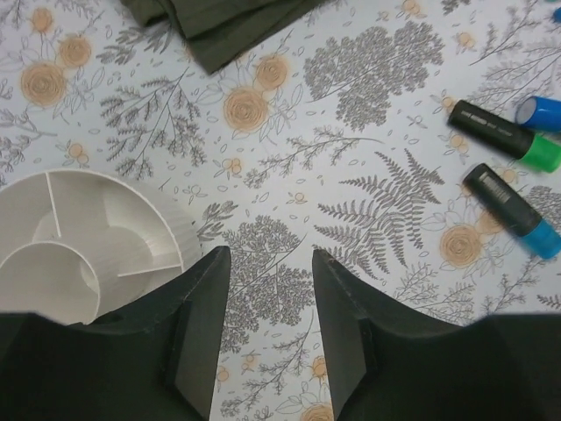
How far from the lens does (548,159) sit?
0.998ft

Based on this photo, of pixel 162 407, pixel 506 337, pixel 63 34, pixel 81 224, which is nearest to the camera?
pixel 506 337

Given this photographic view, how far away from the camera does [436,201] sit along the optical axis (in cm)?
31.9

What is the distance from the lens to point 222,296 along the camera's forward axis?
12.8 cm

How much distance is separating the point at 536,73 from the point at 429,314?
247 millimetres

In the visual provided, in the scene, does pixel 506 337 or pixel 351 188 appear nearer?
pixel 506 337

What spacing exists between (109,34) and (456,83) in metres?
0.32

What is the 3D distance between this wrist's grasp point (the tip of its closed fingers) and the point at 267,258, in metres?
0.17

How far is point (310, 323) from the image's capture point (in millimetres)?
320

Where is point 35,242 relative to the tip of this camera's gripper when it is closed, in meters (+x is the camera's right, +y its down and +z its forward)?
(-0.131, -0.002, 0.040)

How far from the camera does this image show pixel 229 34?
29.8 cm

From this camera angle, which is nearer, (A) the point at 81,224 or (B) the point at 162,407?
(B) the point at 162,407

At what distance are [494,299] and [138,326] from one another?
0.36 metres

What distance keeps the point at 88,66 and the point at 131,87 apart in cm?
4.3

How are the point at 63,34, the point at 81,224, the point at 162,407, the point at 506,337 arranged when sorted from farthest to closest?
the point at 63,34 → the point at 81,224 → the point at 162,407 → the point at 506,337

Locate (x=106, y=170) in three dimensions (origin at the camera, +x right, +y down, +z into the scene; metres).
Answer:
(-0.151, -0.039, 0.309)

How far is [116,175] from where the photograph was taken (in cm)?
31.0

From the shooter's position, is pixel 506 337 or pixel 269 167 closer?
pixel 506 337

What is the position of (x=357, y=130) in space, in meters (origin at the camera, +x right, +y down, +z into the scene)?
(0.077, -0.076, 0.314)

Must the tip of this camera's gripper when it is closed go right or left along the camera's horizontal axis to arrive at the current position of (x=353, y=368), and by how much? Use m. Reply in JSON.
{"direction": "right", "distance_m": 0.018}

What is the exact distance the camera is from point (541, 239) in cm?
30.7

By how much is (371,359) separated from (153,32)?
33.2 cm

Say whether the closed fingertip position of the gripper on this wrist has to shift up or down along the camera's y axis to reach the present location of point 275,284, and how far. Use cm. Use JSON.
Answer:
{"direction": "down", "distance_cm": 4.7}

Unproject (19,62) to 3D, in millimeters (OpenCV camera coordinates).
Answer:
(-227, -135, 303)

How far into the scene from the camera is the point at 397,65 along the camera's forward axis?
0.31 m

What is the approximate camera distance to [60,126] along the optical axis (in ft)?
1.00

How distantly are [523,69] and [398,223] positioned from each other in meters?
0.18
